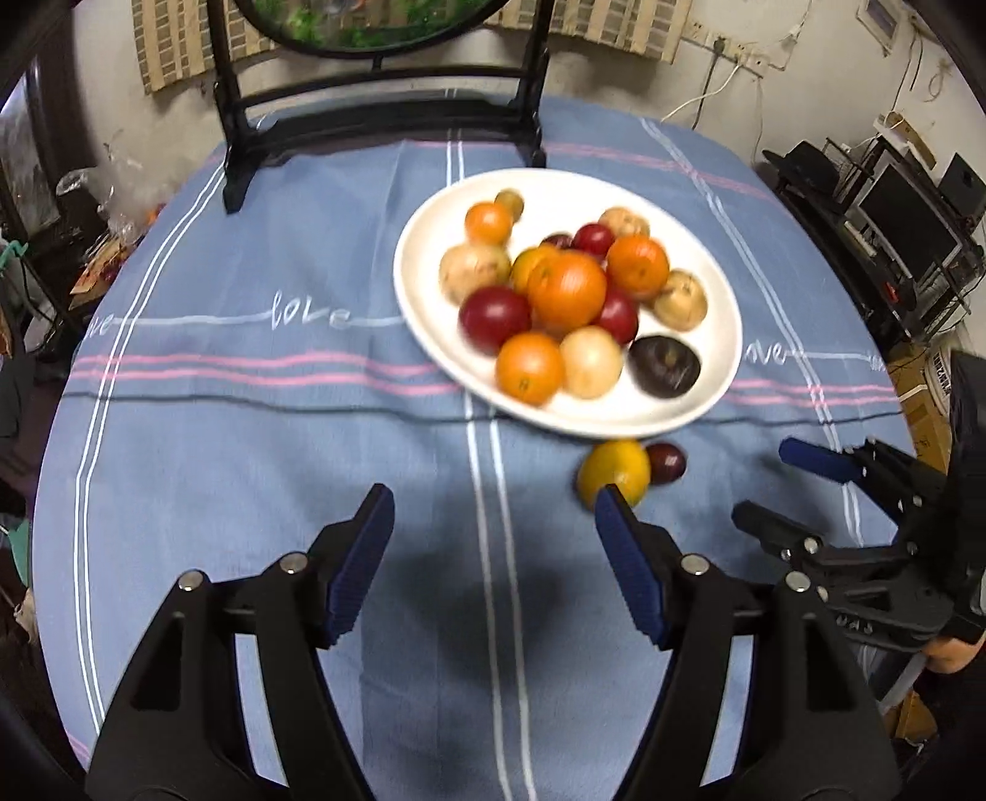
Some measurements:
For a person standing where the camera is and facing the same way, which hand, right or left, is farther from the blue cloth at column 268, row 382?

right

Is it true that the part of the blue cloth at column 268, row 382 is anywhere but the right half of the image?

yes

